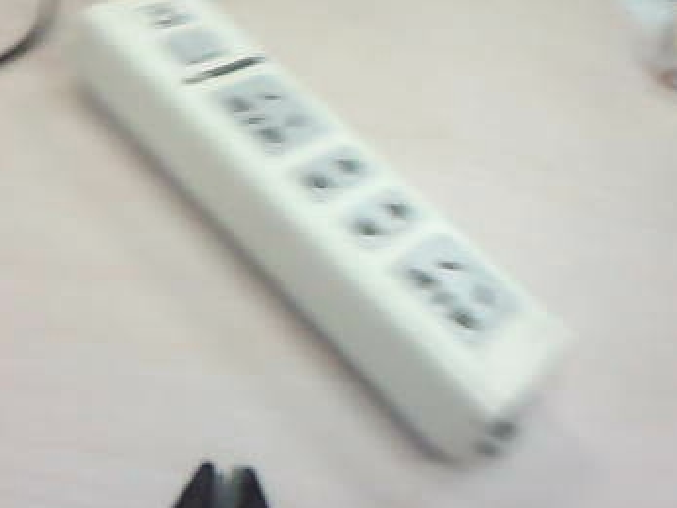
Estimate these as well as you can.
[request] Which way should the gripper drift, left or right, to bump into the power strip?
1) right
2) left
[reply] 1
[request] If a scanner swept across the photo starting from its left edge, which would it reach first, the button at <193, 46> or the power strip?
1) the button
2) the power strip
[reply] 1
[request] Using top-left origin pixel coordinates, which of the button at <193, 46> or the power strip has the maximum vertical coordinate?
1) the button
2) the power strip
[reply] 2
